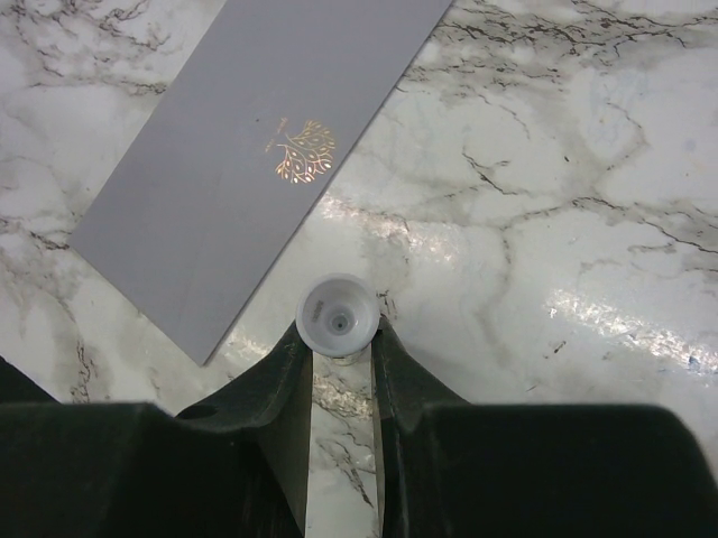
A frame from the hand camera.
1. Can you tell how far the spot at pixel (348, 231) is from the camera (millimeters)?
around 198 millimeters
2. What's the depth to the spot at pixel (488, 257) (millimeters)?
around 181 millimeters
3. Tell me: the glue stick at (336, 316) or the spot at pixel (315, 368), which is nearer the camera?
the glue stick at (336, 316)
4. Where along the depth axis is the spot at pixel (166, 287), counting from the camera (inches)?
around 8.5 inches
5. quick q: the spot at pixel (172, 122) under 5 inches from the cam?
nope
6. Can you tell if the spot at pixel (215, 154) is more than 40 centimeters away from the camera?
nope
